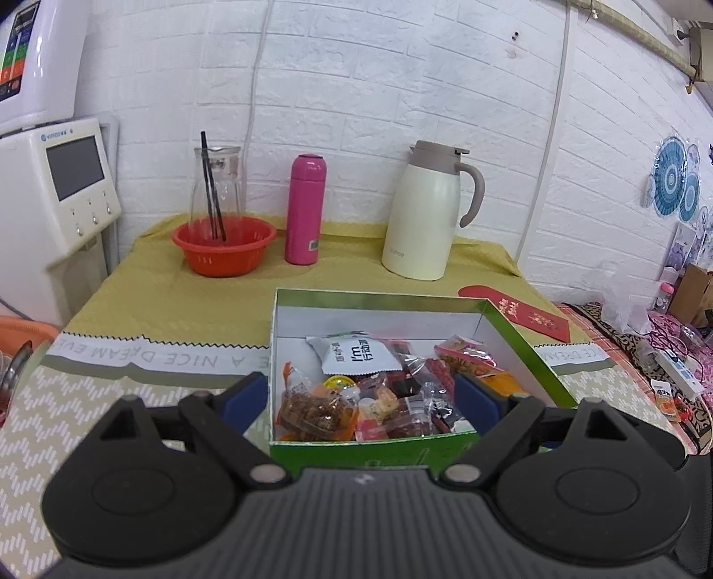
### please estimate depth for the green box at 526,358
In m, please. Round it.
It's about 0.35 m away.

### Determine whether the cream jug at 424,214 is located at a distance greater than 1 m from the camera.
nope

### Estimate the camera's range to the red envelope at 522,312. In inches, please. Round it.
Roughly 22 in from the viewpoint.

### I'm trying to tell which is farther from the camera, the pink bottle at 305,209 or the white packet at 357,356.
That's the pink bottle.

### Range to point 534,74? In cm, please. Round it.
Roughly 57 cm from the viewpoint.

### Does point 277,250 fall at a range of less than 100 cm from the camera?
yep

